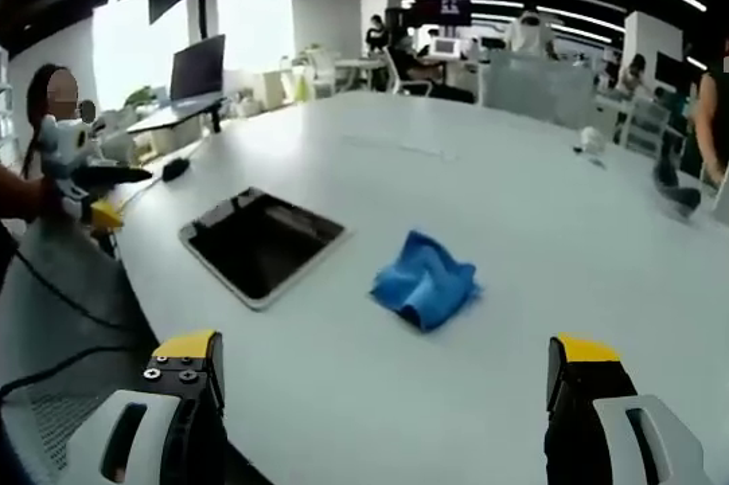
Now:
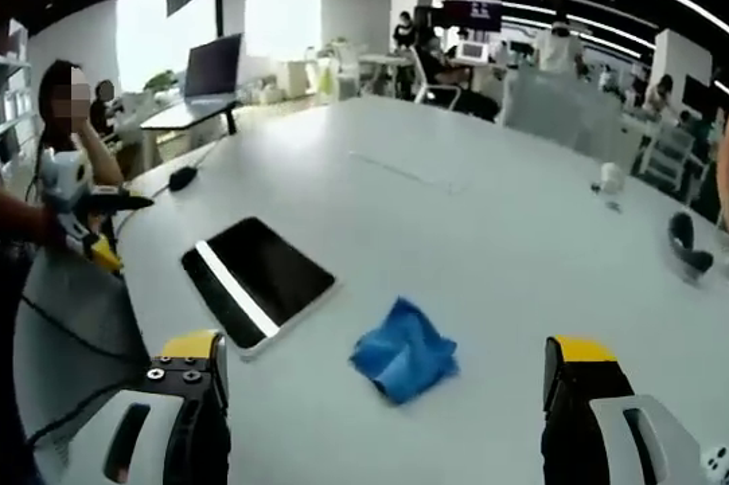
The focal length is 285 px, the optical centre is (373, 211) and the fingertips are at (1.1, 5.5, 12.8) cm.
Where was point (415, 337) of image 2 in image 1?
[435, 264]
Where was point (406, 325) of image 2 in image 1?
[423, 256]
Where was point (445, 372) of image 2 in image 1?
[470, 295]
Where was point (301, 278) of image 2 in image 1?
[309, 232]
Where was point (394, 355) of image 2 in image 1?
[416, 283]
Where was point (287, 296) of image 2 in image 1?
[295, 248]
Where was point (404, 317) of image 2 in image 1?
[419, 249]
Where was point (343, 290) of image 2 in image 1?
[354, 238]
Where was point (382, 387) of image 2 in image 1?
[410, 311]
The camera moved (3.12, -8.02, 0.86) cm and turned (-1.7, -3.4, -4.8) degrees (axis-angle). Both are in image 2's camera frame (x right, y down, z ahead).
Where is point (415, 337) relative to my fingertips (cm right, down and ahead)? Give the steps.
Same point in image 1: (435, 264)
Lens distortion: too large to triangulate
Depth ~ 28.1 cm
Right of the camera ~ 4.5 cm
Down from the camera ~ 13.5 cm
Offset = (right, down, depth) - fingertips = (4.5, 13.5, 28.1) - (1.1, 5.5, 12.8) = (3.4, 8.0, 15.3) cm
Would the fingertips close on that exact spot? no
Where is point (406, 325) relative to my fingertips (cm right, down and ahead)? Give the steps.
Same point in image 1: (423, 256)
Lens distortion: too large to triangulate
Depth ~ 29.4 cm
Right of the camera ~ 3.7 cm
Down from the camera ~ 12.6 cm
Offset = (right, down, depth) - fingertips = (3.7, 12.6, 29.4) - (1.1, 5.5, 12.8) = (2.6, 7.1, 16.6) cm
Would the fingertips close on that exact spot? no
